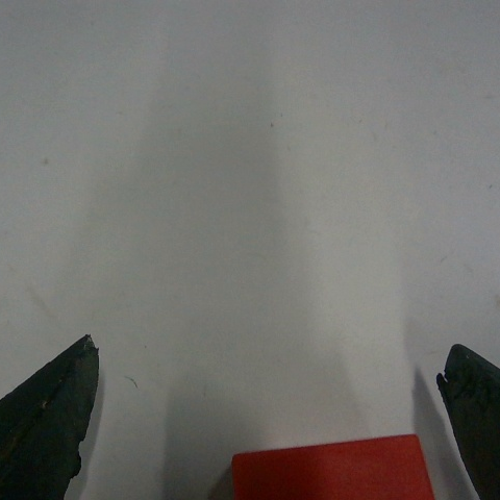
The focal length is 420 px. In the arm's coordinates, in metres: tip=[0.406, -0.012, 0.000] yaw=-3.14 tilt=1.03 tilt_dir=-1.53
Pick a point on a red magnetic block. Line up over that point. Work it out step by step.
Red magnetic block: pixel (328, 469)
Where the gripper would land: (268, 372)
Offset right in the picture ≈ 0.011 m
Offset up in the picture ≈ -0.026 m
Picture right, in the arm's axes = (cos(yaw), sin(yaw)) = (cos(-3.14), sin(-3.14)) = (-1.000, -0.002)
Picture up, in the arm's axes = (-sin(yaw), cos(yaw)) = (0.002, -1.000)
Move = offset right × picture right + offset up × picture up = 0.011 × (-1.000, -0.002) + (-0.026) × (0.002, -1.000) = (-0.011, 0.026) m
Goal = tip + move = (0.406, -0.012) + (-0.011, 0.026) = (0.395, 0.014) m
Distance to move = √((-0.011)² + 0.026²) = 0.028 m
Lined up before the move (within 0.02 m)? 0.028 ≥ 0.02, so no
